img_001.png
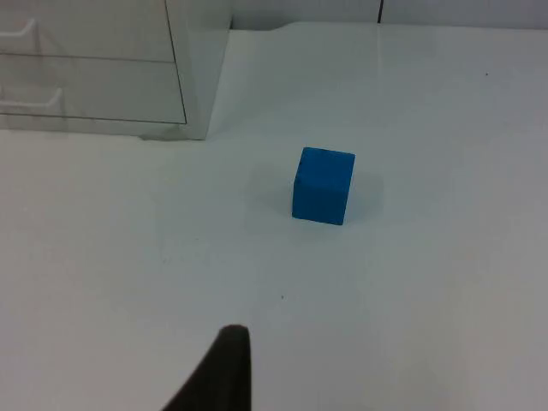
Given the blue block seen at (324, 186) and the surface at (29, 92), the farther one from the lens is the surface at (29, 92).
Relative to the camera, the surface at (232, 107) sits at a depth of 61.2 centimetres.
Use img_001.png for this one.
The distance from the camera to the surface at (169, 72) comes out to 50.8 centimetres.
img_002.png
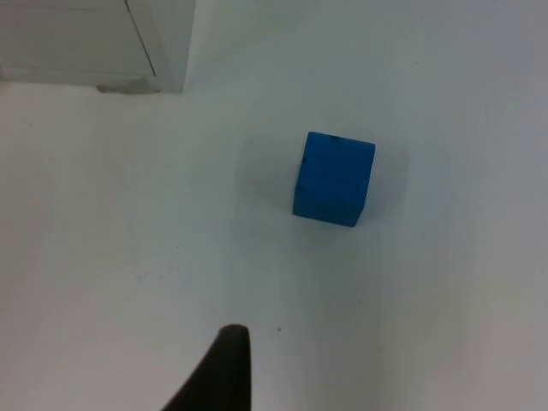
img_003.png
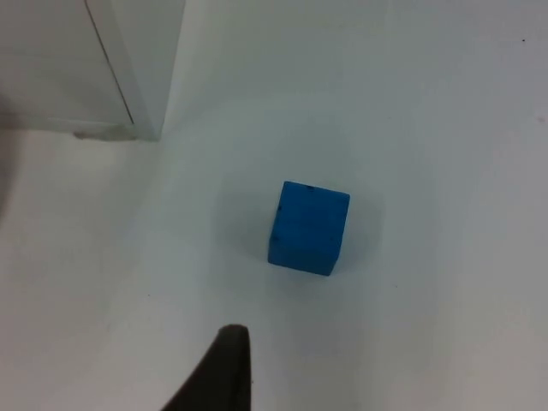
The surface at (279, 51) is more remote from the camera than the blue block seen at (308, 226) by 13.2 centimetres.
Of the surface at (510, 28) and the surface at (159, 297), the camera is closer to the surface at (159, 297).
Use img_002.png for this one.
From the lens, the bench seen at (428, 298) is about 39.1 centimetres away.
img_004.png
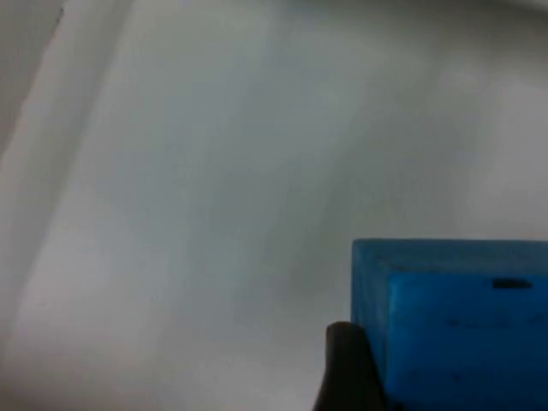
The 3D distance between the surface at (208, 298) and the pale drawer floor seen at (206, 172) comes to 5.1 centimetres.
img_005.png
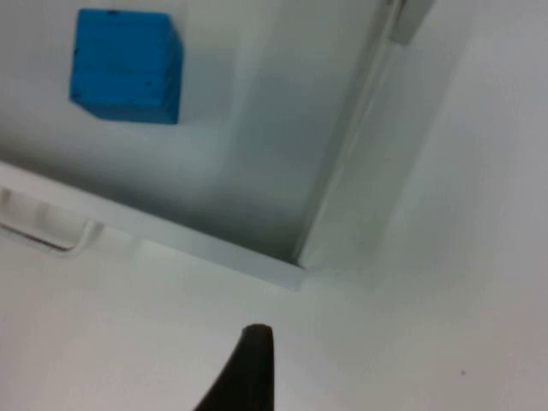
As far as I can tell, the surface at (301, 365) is 26.0 centimetres from the camera.
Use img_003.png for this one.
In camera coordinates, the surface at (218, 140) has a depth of 45.7 centimetres.
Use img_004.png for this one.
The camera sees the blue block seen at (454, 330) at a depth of 8.8 centimetres.
